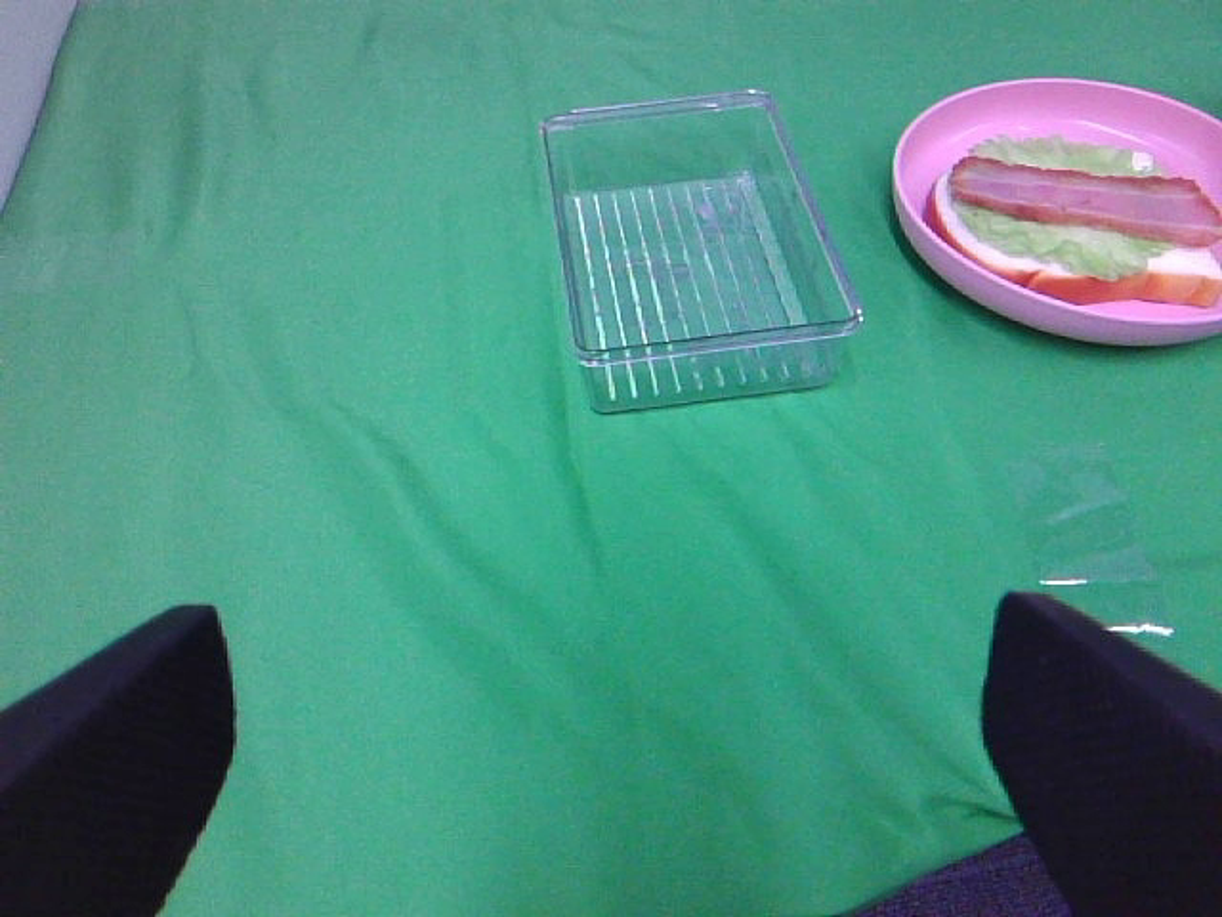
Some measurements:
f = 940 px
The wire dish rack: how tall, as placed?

4.6 centimetres

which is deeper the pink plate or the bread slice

The pink plate

